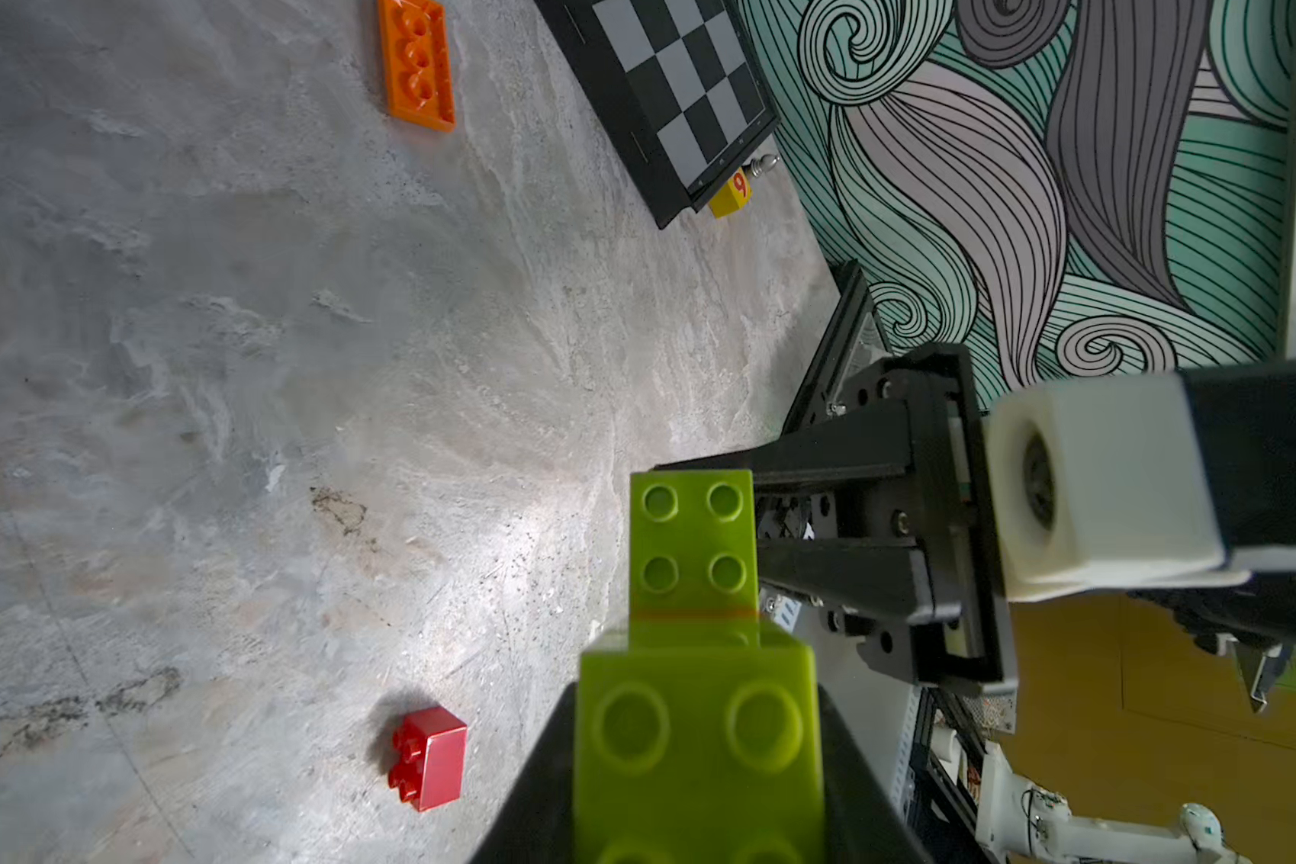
Query: Ignore everything else; how wide is the loose red lego brick at (x=428, y=759)?
Result: Approx. 3.0 cm.
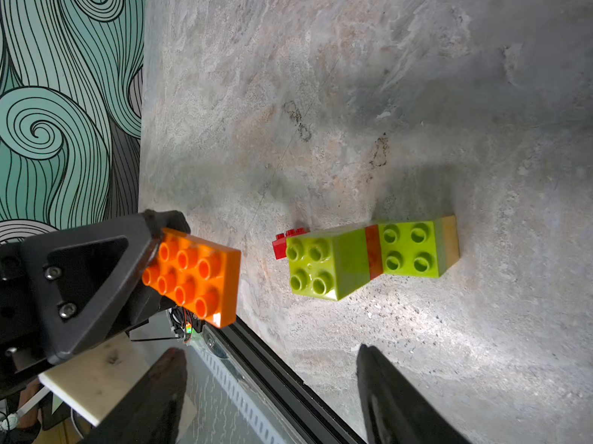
Query: Ignore everything else; how wide is the long orange lego brick at (x=194, y=278)?
Result: Approx. 3.2 cm.
